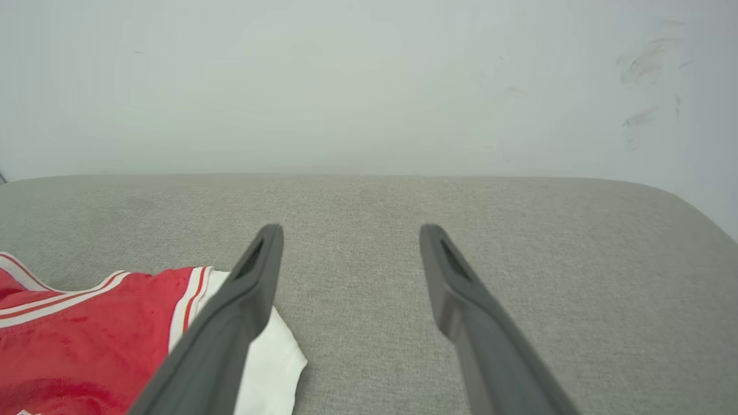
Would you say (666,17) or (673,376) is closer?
(673,376)

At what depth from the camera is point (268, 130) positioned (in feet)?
2.124

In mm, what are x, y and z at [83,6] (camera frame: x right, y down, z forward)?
(-498, -352, 551)

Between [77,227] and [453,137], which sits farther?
[453,137]

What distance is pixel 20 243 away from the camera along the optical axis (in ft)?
1.206

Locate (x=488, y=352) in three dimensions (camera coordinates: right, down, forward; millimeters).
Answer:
(24, 30, 71)

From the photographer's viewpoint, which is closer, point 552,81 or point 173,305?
point 173,305

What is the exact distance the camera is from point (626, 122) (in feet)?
1.910

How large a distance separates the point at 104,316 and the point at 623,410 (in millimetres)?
364

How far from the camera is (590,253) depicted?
33.3cm

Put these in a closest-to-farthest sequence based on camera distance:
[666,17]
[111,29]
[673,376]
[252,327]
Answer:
1. [252,327]
2. [673,376]
3. [666,17]
4. [111,29]

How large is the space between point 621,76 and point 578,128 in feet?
0.304

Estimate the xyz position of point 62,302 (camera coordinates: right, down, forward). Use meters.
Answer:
(-0.241, 0.075, 0.246)

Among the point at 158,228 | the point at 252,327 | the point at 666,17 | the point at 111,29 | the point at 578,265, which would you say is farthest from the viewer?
the point at 111,29

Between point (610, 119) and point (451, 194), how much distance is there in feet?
1.179

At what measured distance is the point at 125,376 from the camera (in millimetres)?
215

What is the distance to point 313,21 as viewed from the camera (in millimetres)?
541

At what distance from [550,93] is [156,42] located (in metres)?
0.675

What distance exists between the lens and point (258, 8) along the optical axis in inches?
21.11

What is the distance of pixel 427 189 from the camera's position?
44.3cm

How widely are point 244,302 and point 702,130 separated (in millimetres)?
777

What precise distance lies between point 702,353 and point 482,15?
48.4 centimetres

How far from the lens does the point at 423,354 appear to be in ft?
0.805
